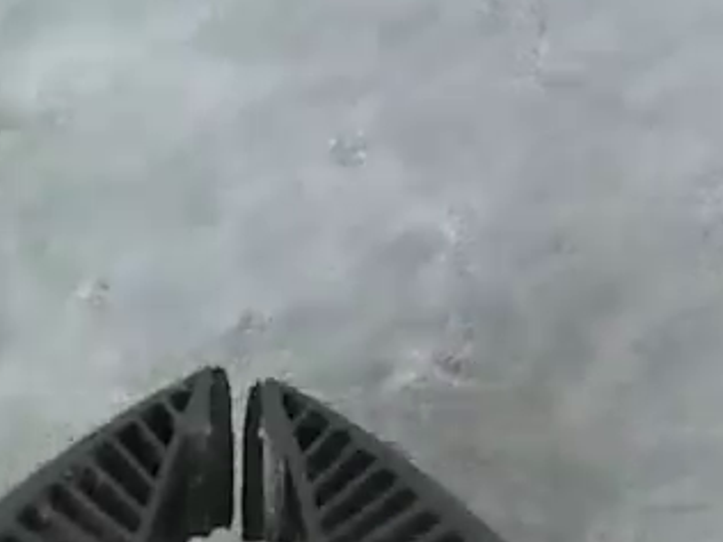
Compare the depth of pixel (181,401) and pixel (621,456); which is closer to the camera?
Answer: pixel (181,401)
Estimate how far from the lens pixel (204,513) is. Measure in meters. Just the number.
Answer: 0.122
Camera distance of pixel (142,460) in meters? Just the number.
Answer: 0.118
